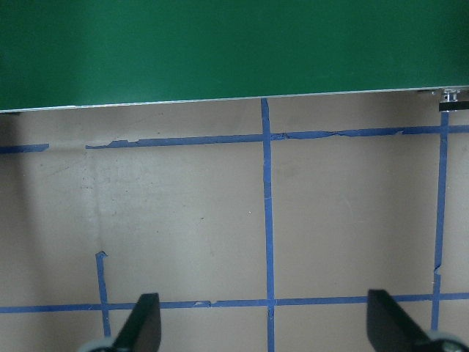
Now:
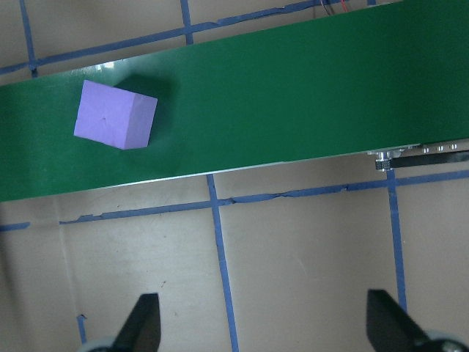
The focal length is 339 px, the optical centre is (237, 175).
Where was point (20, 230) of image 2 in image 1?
[38, 152]
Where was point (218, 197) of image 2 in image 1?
[271, 131]
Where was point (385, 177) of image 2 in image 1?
[439, 124]
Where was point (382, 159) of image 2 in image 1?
[448, 100]
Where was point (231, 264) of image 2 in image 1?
[277, 202]
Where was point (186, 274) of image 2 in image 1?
[227, 211]
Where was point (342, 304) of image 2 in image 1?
[383, 247]
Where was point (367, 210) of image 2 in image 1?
[419, 154]
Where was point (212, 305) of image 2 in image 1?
[250, 244]
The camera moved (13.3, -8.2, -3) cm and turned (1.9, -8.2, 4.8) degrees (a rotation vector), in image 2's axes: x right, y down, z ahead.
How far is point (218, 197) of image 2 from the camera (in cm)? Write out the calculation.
Match in image 1: (271, 131)
Lens distortion: small
With the camera's turn undone = (271, 131) rotated by (-1.9, 8.2, -4.8) degrees = (317, 137)
Parallax in x = 317 - 218 = 99 px
Pixels from centre = 317 - 237 = 80 px
Depth = (focal length · move right - pixels from centre · move ahead) / parallax = (339 · 13.3 - 80 · (-3)) / 99 = (4508.7 - (-240)) / 99 = 4748.7 / 99 = 48.0 cm
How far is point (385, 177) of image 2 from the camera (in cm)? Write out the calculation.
Match in image 1: (439, 124)
Lens distortion: small
With the camera's turn undone = (439, 124) rotated by (-1.9, 8.2, -4.8) degrees = (505, 110)
Parallax in x = 505 - 385 = 120 px
Pixels from centre = 505 - 237 = 268 px
Depth = (focal length · move right - pixels from centre · move ahead) / parallax = (339 · 13.3 - 268 · (-3)) / 120 = (4508.7 - (-804)) / 120 = 5312.7 / 120 = 44.3 cm
